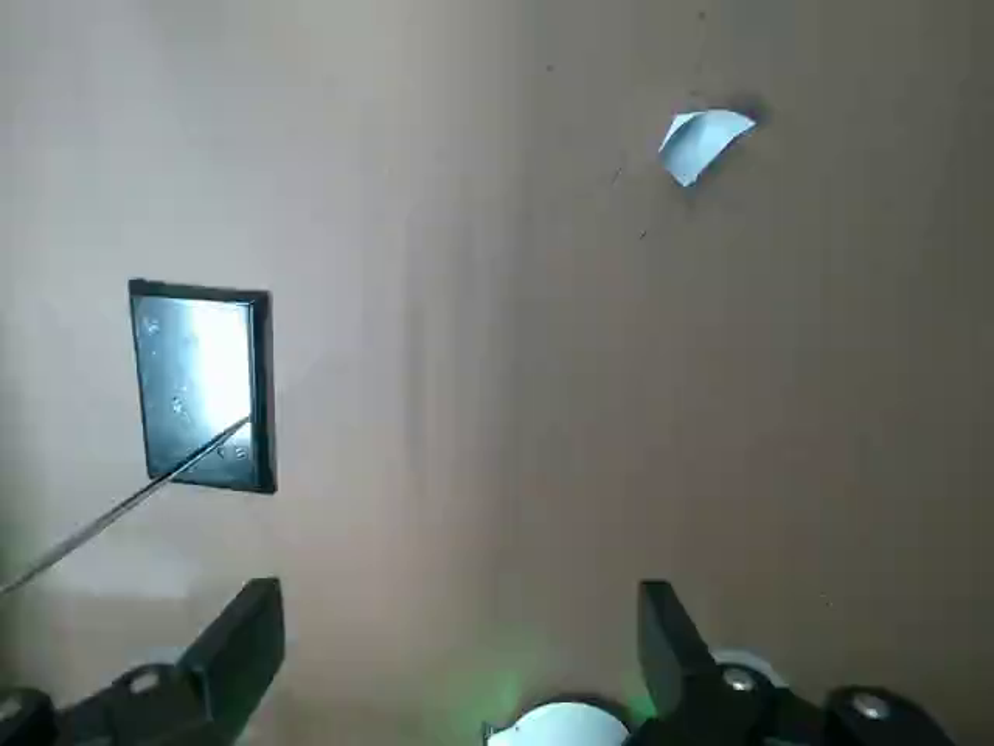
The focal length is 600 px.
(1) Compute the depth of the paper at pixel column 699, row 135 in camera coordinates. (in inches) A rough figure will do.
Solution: 19 inches.
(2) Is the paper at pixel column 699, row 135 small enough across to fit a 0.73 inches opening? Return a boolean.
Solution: False
